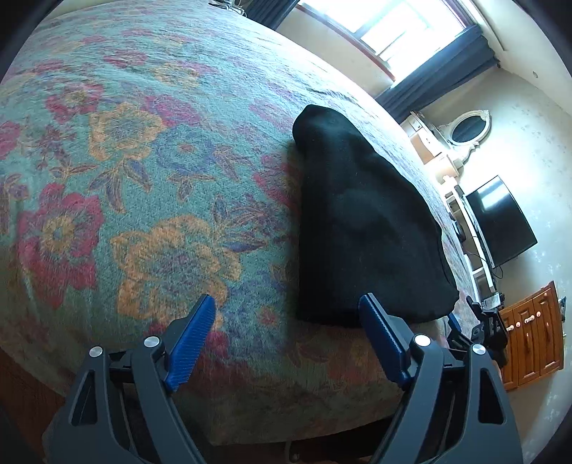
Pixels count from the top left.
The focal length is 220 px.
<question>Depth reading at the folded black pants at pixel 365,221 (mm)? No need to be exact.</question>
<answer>163 mm</answer>
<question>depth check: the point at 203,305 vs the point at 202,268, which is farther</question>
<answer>the point at 202,268</answer>
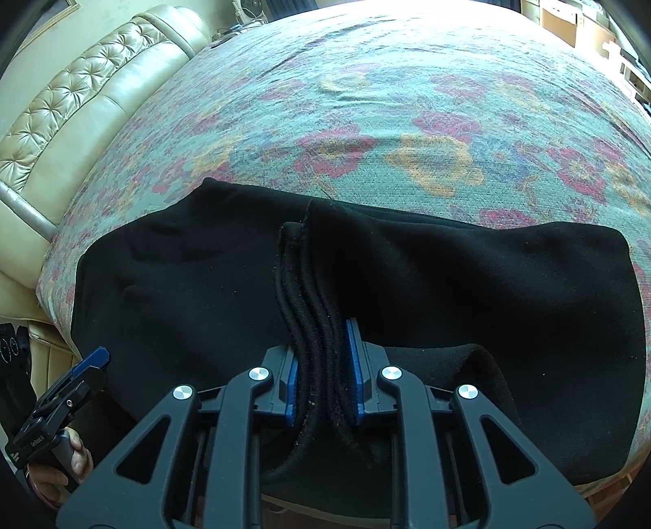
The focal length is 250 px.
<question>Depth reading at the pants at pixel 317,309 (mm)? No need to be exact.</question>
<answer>107 mm</answer>
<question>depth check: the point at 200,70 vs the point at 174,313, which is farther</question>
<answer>the point at 200,70</answer>
